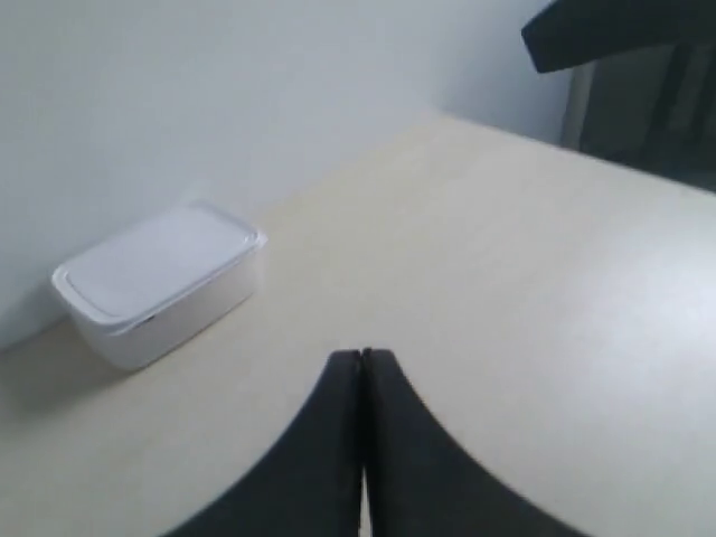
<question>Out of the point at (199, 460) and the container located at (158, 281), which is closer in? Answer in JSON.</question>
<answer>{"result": "point at (199, 460)"}</answer>
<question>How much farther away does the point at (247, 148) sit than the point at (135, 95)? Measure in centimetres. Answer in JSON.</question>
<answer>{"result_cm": 13.0}</answer>
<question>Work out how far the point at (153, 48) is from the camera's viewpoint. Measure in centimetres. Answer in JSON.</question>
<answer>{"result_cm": 52.4}</answer>
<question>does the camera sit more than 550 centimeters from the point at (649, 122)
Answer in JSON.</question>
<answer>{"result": false}</answer>
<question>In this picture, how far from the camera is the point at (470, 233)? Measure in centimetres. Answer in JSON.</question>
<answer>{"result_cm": 67.8}</answer>
